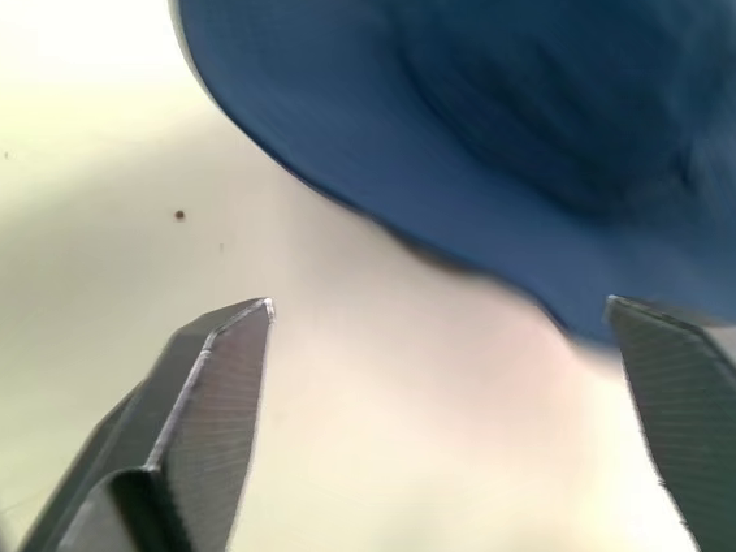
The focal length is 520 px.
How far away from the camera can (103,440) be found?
0.061m

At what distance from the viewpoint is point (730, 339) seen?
0.234 ft

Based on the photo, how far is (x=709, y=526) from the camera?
0.070 metres

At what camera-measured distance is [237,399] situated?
0.080 meters

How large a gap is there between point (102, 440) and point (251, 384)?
0.029m

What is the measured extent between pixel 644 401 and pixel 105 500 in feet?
0.273

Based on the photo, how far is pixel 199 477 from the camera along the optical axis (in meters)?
0.065

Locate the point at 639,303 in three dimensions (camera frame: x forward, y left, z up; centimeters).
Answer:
(9.2, -4.9, -0.5)

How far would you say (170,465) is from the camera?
2.31 inches

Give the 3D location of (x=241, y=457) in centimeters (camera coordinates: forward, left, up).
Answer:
(8.1, 2.0, -2.9)

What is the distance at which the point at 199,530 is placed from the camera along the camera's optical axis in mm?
65

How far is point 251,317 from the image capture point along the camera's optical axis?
0.089 meters

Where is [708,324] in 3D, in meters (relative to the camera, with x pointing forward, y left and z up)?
(0.075, -0.050, -0.007)

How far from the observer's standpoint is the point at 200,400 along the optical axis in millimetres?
67
